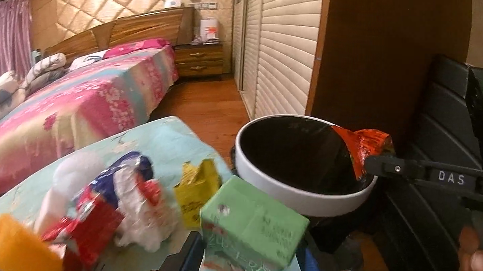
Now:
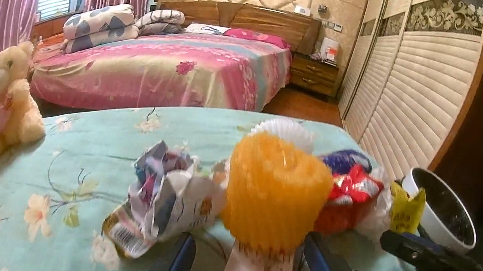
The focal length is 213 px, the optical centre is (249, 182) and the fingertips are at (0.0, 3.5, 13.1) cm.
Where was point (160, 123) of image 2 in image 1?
[20, 199]
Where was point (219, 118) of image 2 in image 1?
[60, 167]
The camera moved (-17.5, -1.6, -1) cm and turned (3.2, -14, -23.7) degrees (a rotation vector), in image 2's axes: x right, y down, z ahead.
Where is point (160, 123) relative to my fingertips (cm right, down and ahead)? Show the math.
In image 1: (20, 199)
Lens distortion: too large to triangulate
Depth ≈ 30.7 cm
Right of the camera ≈ -14.1 cm
Down from the camera ≈ -9.2 cm
Offset = (right, down, depth) - fingertips = (-14.1, -9.2, 30.7) - (0.0, 3.5, 13.1) = (-14.1, -12.7, 17.6) cm
Between the fingers? no
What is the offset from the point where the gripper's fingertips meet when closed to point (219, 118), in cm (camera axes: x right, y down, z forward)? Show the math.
In image 1: (60, 167)
Lens distortion: too large to triangulate
Depth ≈ 34.4 cm
Right of the camera ≈ -5.1 cm
Down from the camera ≈ -10.7 cm
Offset = (right, down, depth) - fingertips = (-5.1, -10.7, 34.4) - (0.0, 3.5, 13.1) = (-5.1, -14.2, 21.3) cm
Between the fingers? no
